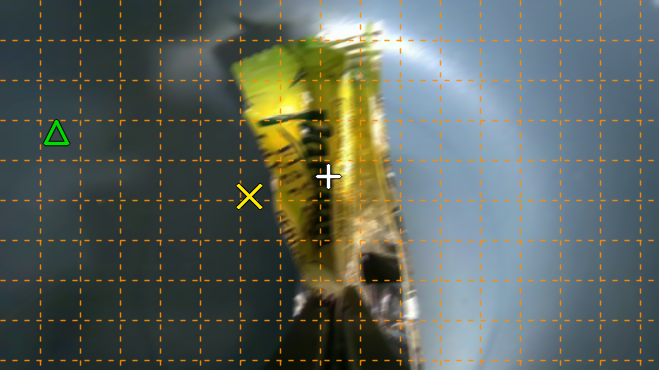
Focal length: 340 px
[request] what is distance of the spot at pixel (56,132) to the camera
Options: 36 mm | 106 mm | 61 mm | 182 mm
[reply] 106 mm
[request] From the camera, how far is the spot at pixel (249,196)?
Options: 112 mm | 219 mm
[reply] 112 mm
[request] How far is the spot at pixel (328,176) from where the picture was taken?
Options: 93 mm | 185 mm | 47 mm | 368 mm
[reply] 93 mm
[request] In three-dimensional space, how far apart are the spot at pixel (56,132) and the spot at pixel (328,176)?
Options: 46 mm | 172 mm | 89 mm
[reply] 89 mm
